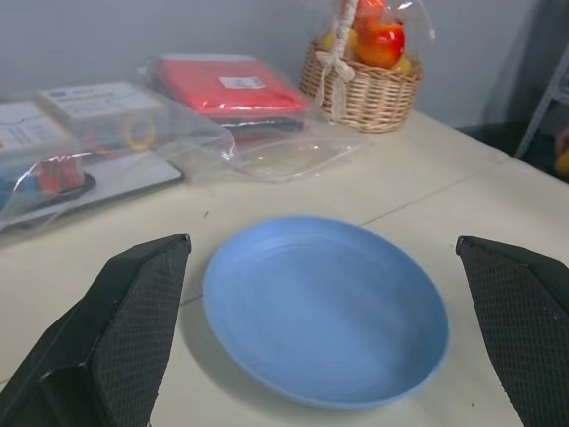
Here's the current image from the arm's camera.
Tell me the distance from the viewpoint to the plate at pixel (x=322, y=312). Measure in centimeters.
I'd say 31.0 cm.
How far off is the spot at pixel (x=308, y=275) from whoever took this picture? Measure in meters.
The depth is 0.341 m.
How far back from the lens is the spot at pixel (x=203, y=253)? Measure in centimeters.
Maybe 34.9 cm.
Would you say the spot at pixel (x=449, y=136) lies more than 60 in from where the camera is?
No
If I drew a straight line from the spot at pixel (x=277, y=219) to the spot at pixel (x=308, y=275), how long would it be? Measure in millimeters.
It comes to 63 mm.
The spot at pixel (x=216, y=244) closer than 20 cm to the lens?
No
